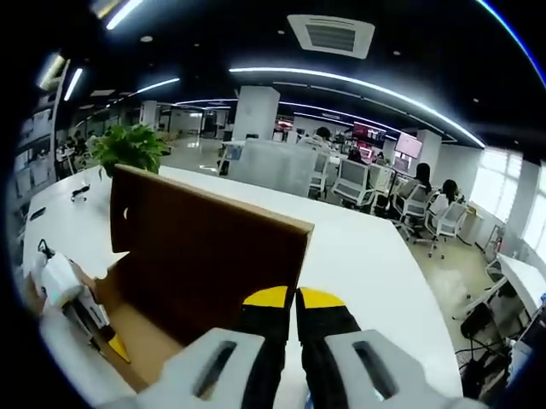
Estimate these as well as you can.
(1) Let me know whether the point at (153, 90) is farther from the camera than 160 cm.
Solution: Yes.
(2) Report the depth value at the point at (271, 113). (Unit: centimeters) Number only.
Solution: 416.3
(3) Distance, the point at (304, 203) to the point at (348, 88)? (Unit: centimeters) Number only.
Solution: 383.0
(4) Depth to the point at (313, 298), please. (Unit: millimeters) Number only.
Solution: 91
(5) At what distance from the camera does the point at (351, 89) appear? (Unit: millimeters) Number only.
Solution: 3236
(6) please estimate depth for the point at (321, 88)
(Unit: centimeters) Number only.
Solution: 358.5
